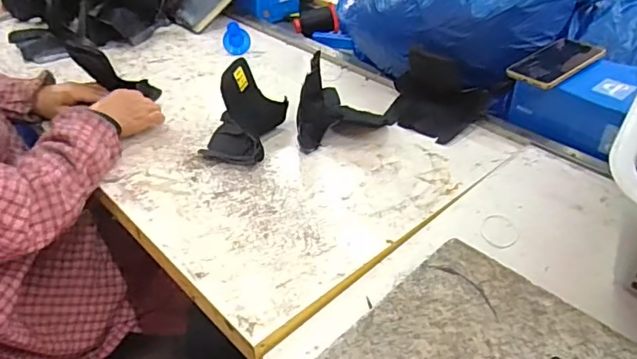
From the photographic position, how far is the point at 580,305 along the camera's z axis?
0.58 metres

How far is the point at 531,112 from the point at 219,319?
0.58 m

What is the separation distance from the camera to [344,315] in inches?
22.88

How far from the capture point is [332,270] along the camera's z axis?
0.62 m

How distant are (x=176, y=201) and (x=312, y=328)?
275 mm

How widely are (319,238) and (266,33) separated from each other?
64.0cm

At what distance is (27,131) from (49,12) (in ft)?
1.17

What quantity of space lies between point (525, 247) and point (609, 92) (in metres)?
0.30

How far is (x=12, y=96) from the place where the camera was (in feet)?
2.76

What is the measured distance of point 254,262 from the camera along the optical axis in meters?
0.63

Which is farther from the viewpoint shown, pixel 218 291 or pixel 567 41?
pixel 567 41

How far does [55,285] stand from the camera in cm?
79.9

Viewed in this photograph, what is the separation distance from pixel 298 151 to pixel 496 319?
39.7 cm

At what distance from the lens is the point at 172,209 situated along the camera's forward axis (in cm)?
70.6

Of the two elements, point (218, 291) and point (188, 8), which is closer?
point (218, 291)

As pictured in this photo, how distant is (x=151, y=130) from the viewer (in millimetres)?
857

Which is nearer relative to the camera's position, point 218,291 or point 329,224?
point 218,291

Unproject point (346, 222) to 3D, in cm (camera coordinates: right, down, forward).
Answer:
(3.6, 5.5, 67.8)

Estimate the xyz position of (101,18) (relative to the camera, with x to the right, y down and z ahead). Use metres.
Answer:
(-0.460, -0.340, 1.107)

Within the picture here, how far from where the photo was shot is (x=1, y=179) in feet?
1.97

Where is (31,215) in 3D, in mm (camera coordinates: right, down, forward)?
(-352, 44, 641)

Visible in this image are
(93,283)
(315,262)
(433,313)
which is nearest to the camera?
(433,313)

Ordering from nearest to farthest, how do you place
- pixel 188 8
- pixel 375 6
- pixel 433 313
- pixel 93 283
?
pixel 433 313 → pixel 93 283 → pixel 375 6 → pixel 188 8
